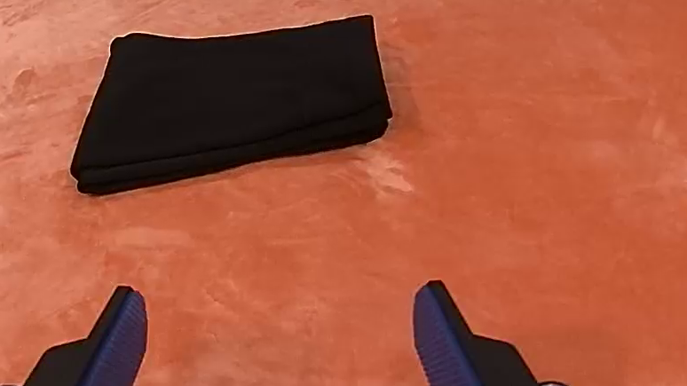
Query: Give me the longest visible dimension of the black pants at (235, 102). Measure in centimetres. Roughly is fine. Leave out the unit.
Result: 30
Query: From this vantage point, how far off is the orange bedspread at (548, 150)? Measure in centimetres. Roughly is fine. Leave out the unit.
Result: 45
